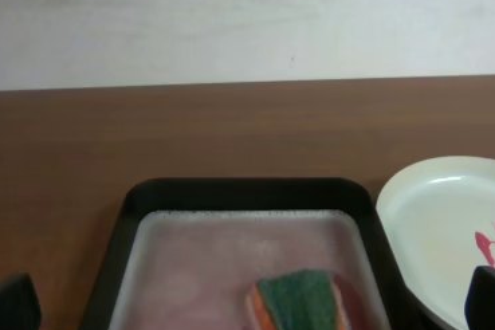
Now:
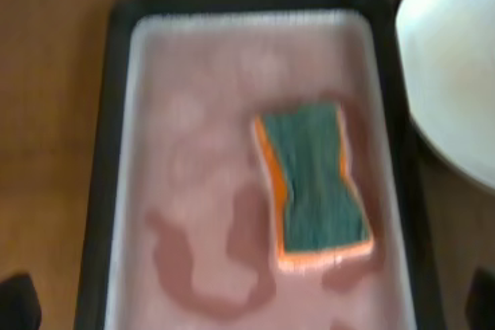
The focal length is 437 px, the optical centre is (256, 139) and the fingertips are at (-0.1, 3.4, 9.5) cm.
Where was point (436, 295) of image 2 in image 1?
out of view
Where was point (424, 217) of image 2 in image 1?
out of view
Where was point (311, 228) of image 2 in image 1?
out of view
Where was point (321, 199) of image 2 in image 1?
out of view
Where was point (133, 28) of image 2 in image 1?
[142, 219]
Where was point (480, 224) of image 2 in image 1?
out of view
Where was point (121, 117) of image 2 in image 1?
[117, 290]
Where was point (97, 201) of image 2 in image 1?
out of view
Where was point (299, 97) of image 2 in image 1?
[294, 271]
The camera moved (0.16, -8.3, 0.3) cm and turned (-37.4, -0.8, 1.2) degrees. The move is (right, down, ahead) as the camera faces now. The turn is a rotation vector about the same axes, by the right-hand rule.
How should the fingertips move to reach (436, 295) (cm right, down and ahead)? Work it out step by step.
Match in image 1: out of view, so can't triangulate
Estimated depth ~ 24.1 cm
Right of the camera = (x - centre x) * depth / focal length = (436 - 256) * 24.1 / 437 = 9.9 cm
Down from the camera = (y - centre y) * depth / focal length = (295 - 139) * 24.1 / 437 = 8.6 cm
From the fingertips = (right, down, depth) - fingertips = (9.9, 8.6, 24.1) - (-0.1, 3.4, 9.5) = (10.0, 5.2, 14.6) cm
Is that point where the fingertips would close? no
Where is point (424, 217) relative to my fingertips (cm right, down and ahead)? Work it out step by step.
Match in image 1: out of view, so can't triangulate
Estimated depth ~ 25.0 cm
Right of the camera = (x - centre x) * depth / focal length = (424 - 256) * 25.0 / 437 = 9.6 cm
Down from the camera = (y - centre y) * depth / focal length = (217 - 139) * 25.0 / 437 = 4.5 cm
From the fingertips = (right, down, depth) - fingertips = (9.6, 4.5, 25.0) - (-0.1, 3.4, 9.5) = (9.7, 1.1, 15.5) cm
Is that point where the fingertips would close? no
